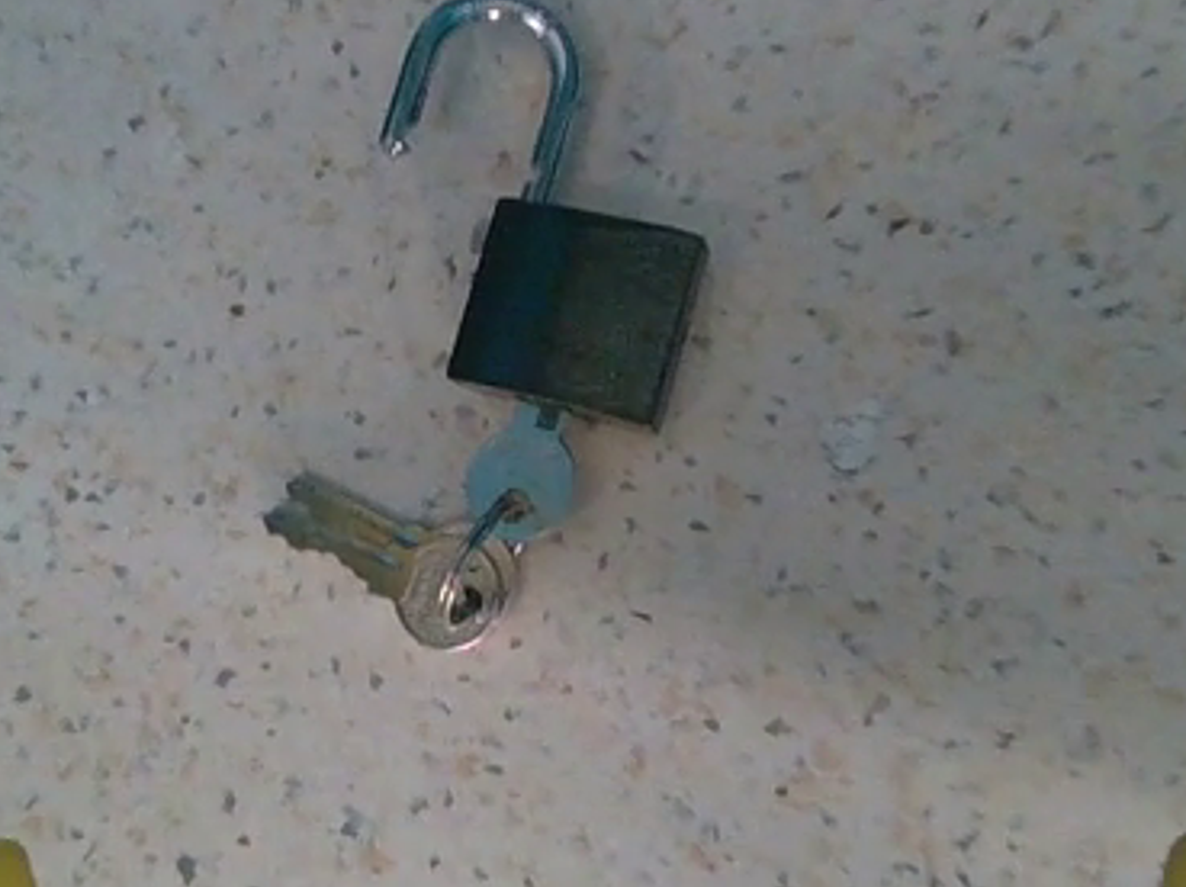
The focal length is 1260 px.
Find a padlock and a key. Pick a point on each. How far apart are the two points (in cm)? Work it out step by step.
Padlock: pixel (576, 319), depth ~ 17.6 cm
Key: pixel (403, 554), depth ~ 18.6 cm
Gap in the image plane ~ 4.2 cm
Depth gap = 18.6 - 17.6 = 1.0 cm
Total distance = sqrt(gap in the image plane**2 + depth gap**2) = sqrt(4.2**2 + 1.0**2) = 4.3 cm
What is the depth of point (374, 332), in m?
0.20
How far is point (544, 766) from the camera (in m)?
0.18
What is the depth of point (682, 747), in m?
0.18
